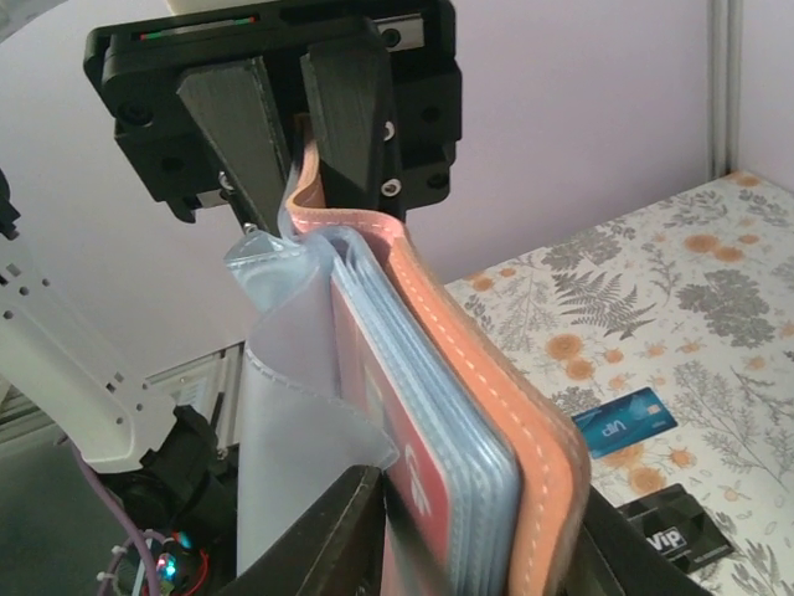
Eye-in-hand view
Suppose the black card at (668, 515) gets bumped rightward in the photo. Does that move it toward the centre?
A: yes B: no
B
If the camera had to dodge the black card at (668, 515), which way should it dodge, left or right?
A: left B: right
A
